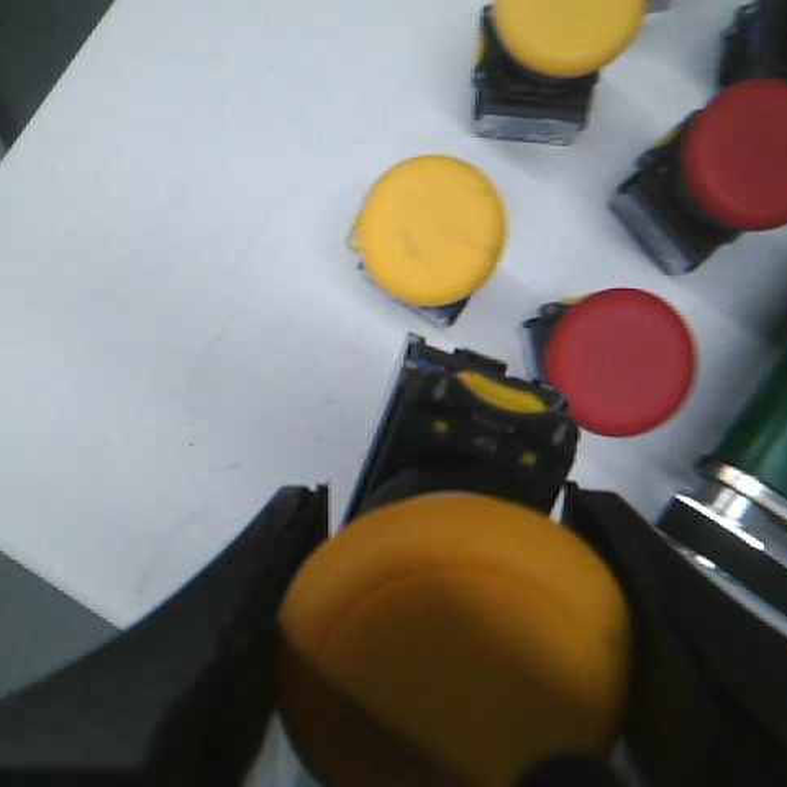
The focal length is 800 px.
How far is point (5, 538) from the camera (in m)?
0.27
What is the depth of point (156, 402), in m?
0.27
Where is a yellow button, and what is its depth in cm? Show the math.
Pixel: (432, 222)
Endpoints: (379, 284), (485, 177)
Size in pixels = sqrt((485 - 379)^2 + (284 - 177)^2) = 151 px
True size ≈ 3.8 cm
Distance from the camera = focal length * true size / size in pixels = 800 * 3.8 / 151 = 20.1 cm
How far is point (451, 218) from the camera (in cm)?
20.4
